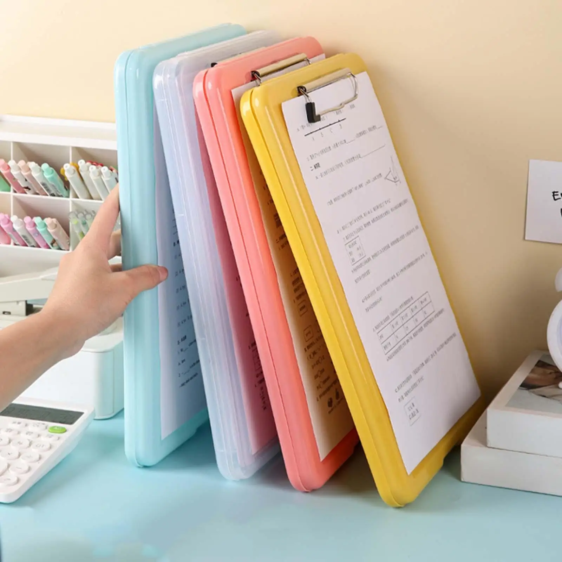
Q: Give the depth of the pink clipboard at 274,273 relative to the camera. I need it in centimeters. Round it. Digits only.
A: 92
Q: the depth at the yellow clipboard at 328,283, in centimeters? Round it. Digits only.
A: 90
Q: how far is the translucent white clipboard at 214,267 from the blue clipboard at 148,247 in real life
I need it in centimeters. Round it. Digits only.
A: 5
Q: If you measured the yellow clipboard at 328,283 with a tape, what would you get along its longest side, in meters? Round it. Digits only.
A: 0.31
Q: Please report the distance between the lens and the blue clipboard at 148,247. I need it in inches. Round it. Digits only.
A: 37
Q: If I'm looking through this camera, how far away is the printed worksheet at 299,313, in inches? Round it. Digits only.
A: 37
